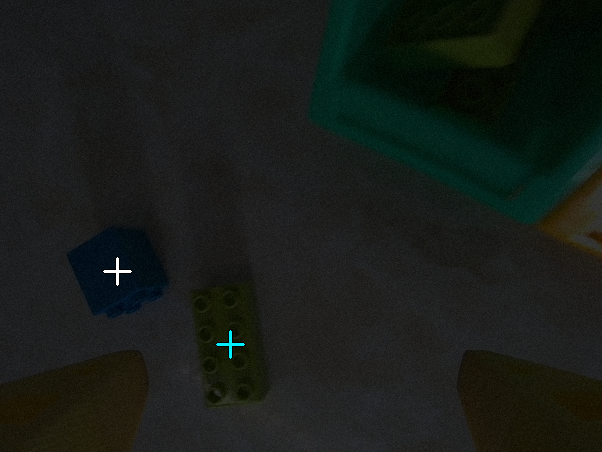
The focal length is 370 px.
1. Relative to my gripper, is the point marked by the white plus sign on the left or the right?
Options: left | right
left
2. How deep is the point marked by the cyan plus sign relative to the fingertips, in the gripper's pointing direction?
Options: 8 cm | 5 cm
8 cm
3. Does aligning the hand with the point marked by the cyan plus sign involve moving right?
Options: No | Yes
No
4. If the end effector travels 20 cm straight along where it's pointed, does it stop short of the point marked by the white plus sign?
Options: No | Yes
No
